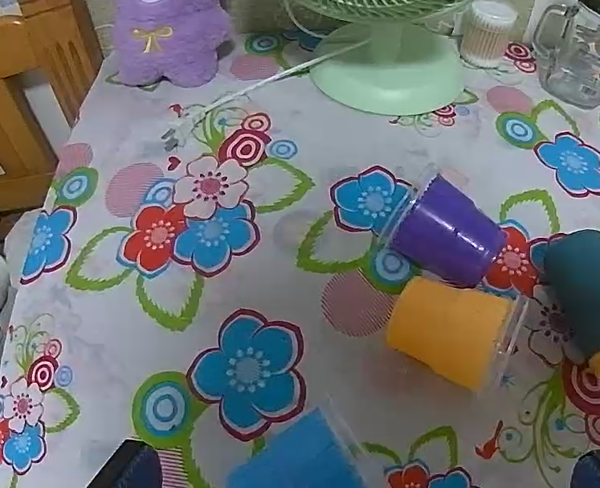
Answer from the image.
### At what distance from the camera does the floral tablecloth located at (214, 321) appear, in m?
0.368 m

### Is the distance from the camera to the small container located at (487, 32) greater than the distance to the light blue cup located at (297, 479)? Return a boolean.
true

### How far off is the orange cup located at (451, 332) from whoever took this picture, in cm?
29.1 cm

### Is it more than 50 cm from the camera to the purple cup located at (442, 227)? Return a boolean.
false

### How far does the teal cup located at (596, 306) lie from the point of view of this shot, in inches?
12.1 in

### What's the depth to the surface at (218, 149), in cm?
47.3 cm

